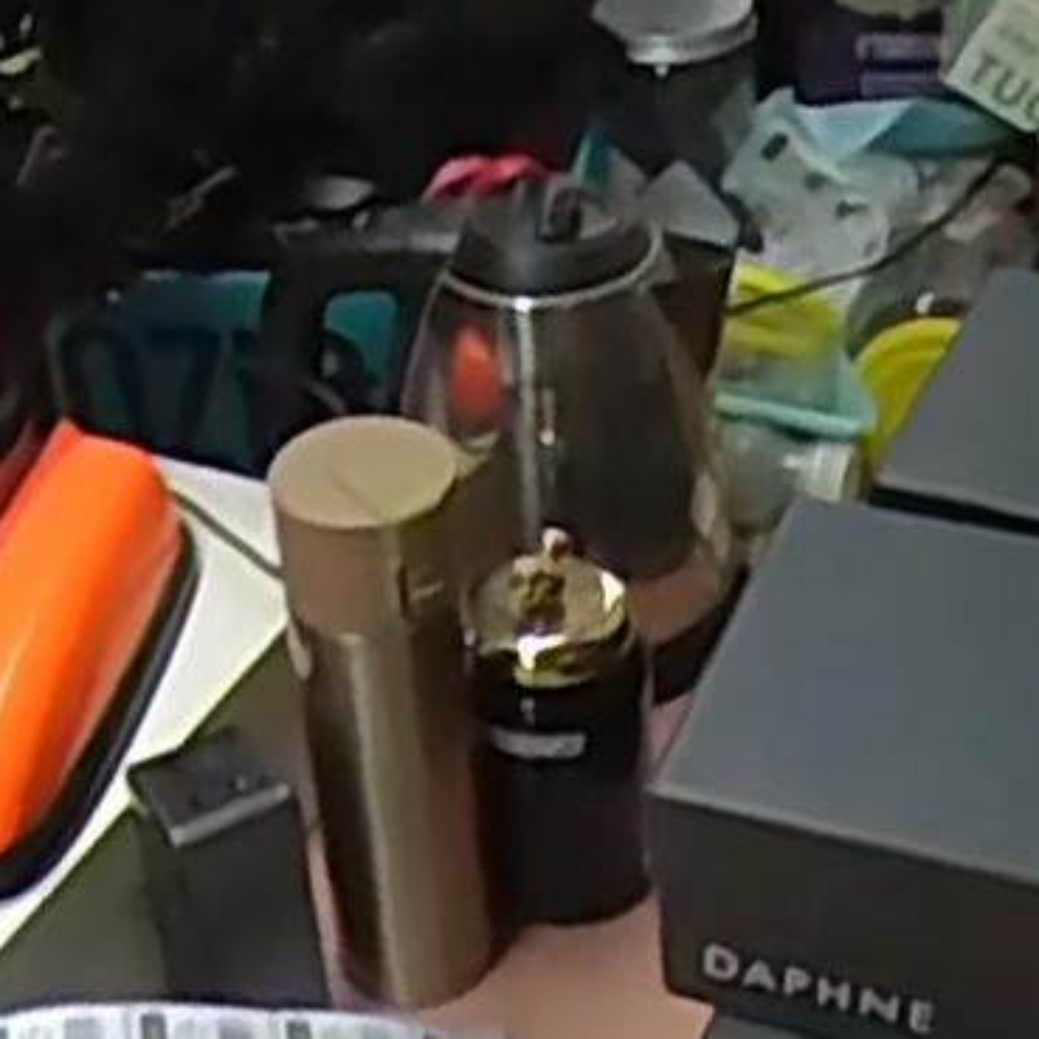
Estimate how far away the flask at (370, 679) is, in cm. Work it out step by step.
Endpoints: (359, 417), (407, 1013)
True size ≈ 21.7 cm
Size in the image = √((407 - 359)² + (1013 - 417)²) = 598 px
Focal length ≈ 2030 px
Depth = focal length × true size / size in the image = 2030 × 21.7 / 598 = 73.7 cm
